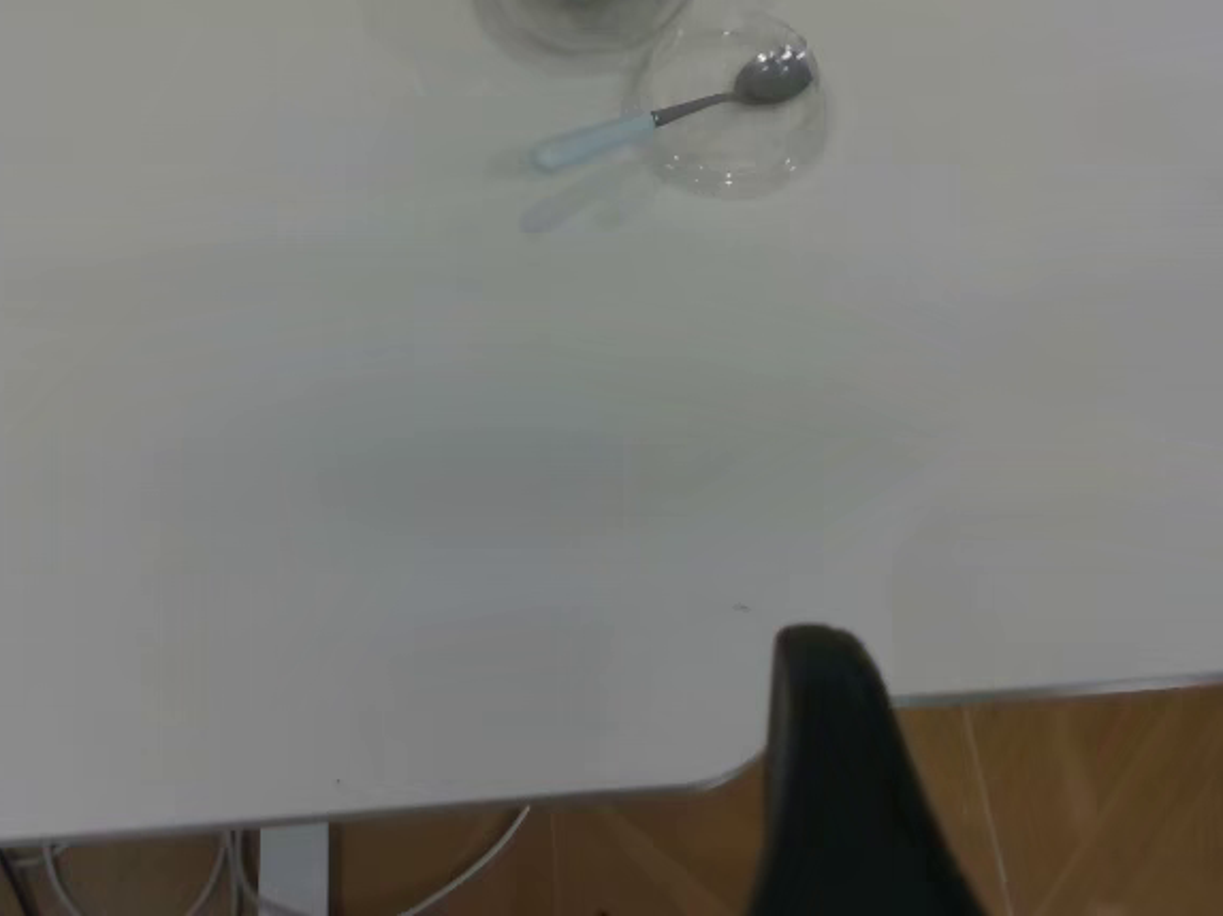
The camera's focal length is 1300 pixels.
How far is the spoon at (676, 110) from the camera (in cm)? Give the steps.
Actual span ≈ 13.0 cm
Endpoints: (532, 158), (809, 66)
Span in pixels = √((809 − 532)² + (158 − 66)²) = 292 px
Distance = focal length × actual span ÷ span in pixels = 1300 × 13.0 ÷ 292 = 57.9 cm
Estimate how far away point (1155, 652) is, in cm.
48.1
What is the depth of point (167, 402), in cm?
51.8
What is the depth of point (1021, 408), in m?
0.520
